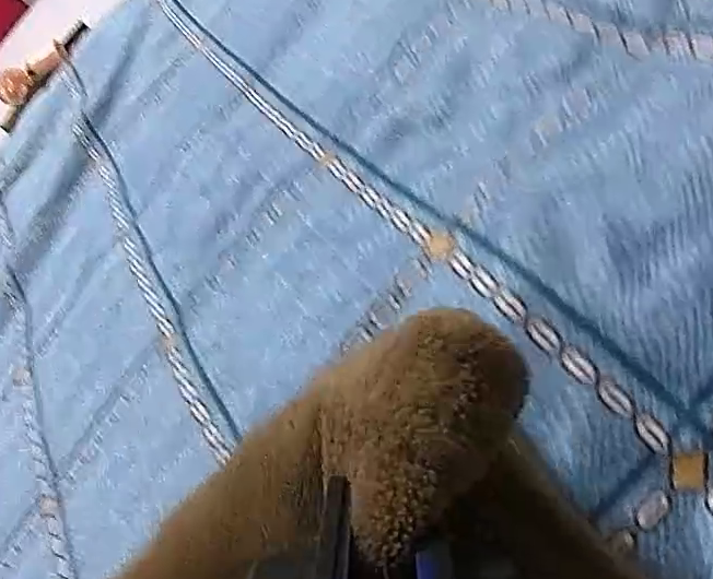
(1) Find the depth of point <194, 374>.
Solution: I'd say 34.1 cm.
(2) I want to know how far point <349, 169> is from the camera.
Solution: 34.5 cm, roughly.
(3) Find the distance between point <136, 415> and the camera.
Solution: That's 35.5 cm.
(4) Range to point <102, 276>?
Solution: That's 45.0 cm.
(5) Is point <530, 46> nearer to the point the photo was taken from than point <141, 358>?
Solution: Yes.
